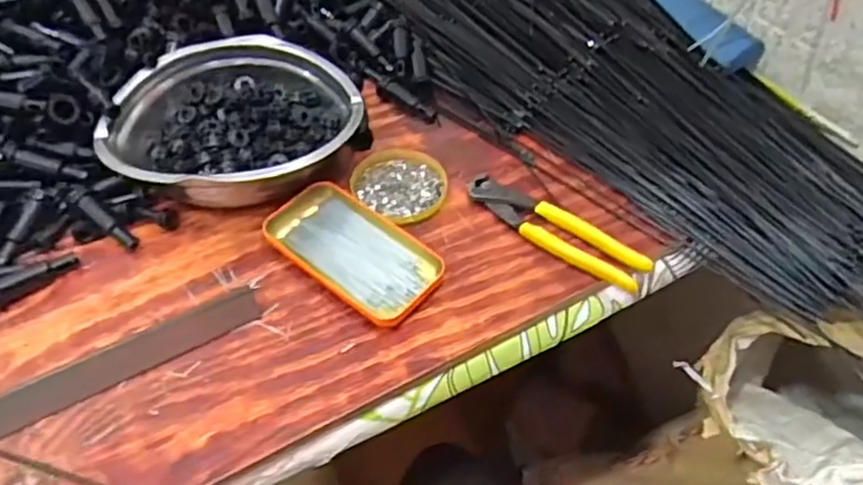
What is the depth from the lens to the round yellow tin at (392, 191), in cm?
58.9
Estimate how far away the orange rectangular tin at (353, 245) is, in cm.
53.1
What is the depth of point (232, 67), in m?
0.573
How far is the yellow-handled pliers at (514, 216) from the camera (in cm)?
55.2
